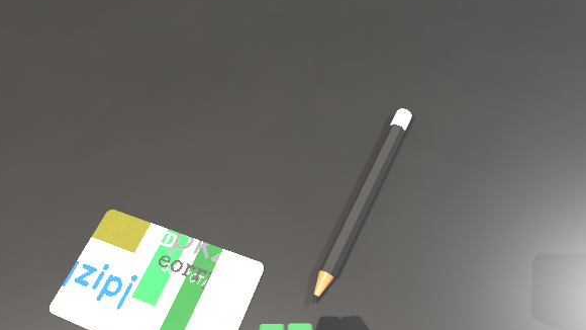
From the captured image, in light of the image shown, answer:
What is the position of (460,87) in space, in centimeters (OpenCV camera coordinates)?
(8.9, -4.1, 26.0)

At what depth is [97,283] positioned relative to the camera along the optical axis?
22.5 centimetres

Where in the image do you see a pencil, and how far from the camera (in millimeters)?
(361, 202), 225 millimeters

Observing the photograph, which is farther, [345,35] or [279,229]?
[345,35]

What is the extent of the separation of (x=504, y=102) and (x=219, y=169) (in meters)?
0.150

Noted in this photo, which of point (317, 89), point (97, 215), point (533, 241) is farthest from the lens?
point (317, 89)

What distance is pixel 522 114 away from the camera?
24.8cm

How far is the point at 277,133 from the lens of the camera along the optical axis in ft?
0.845

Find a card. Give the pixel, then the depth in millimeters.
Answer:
(157,287), 222 millimeters

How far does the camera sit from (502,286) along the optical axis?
20.8 centimetres

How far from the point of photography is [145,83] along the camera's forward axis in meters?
0.283

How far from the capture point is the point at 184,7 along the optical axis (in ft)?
1.022

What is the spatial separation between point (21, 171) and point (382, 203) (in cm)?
19.0

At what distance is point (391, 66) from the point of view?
10.70 inches

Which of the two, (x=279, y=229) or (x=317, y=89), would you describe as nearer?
(x=279, y=229)

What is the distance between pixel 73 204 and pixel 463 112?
205 mm

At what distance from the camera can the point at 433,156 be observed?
9.51 inches

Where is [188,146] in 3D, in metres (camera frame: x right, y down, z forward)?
(-0.055, -0.010, 0.259)

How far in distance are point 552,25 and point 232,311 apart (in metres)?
0.230
